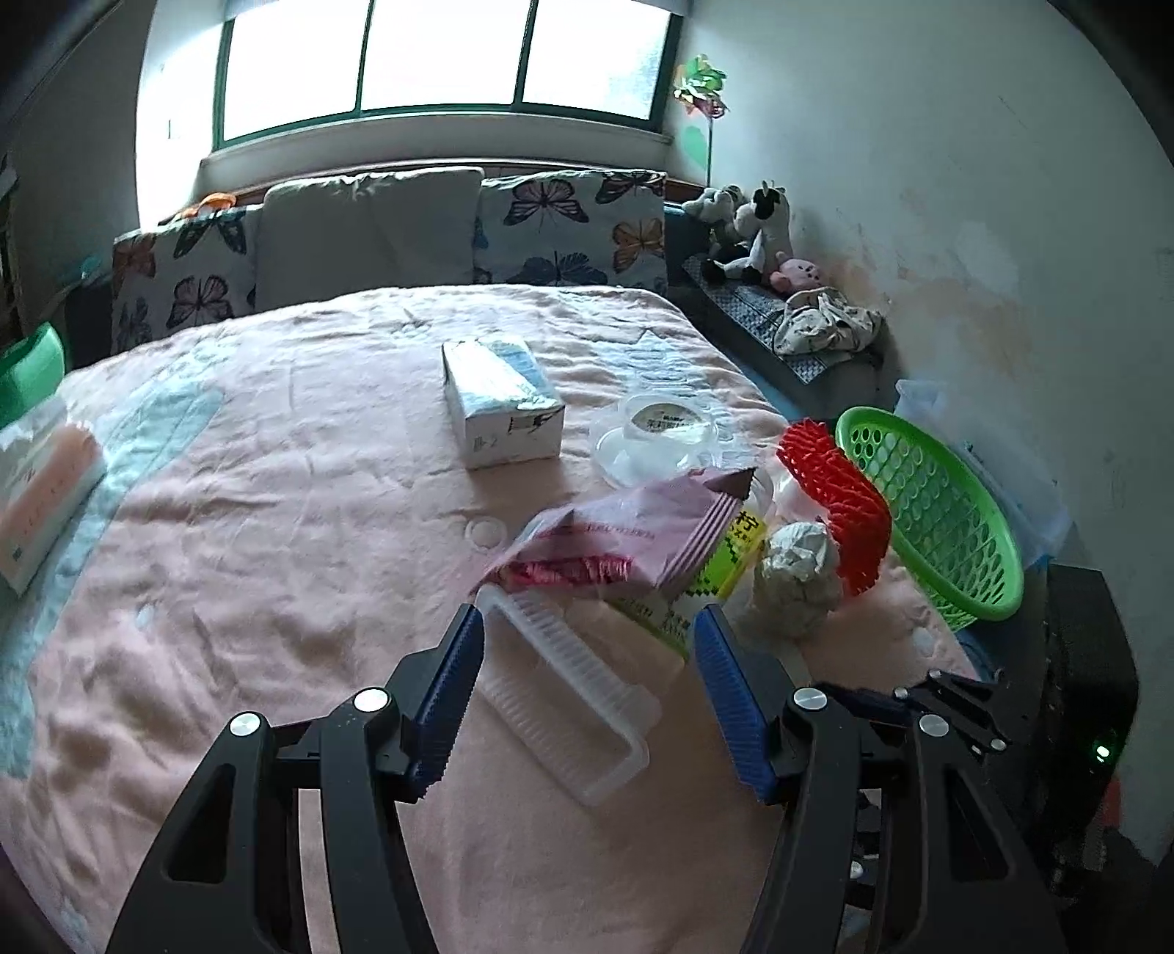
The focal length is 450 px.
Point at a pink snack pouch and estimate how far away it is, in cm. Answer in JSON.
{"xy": [637, 541], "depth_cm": 15.0}
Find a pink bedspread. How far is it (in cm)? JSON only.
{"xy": [271, 574], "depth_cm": 20.3}
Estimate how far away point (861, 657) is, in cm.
22.0
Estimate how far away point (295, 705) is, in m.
0.159
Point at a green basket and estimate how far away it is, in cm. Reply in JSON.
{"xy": [952, 534], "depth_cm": 42.0}
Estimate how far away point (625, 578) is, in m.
0.144
